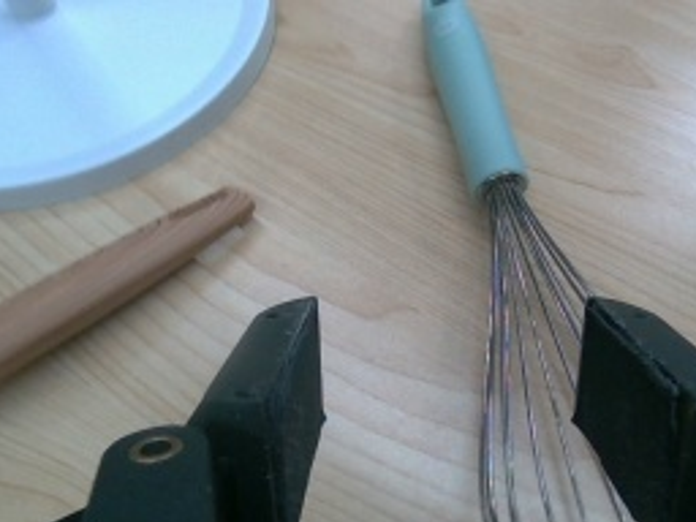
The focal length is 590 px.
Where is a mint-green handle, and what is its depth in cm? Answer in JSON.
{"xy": [455, 55], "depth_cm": 23.8}
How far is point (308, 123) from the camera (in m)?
0.251
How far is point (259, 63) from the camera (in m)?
0.261
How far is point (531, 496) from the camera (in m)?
0.186
